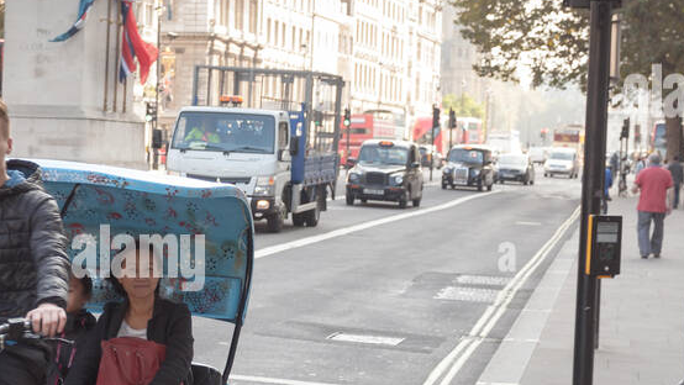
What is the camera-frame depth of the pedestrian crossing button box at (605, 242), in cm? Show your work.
Opposite edges: (604, 214), (602, 278)
Actual size parallel to the image plane ≈ 36.4 cm
Size in the image = √((604 − 602)² + (278 − 214)²) = 64 px
Focal length ≈ 1660 px
Depth = focal length × actual size ÷ size in the image = 1660 × 36.4 ÷ 64 = 944.1 cm
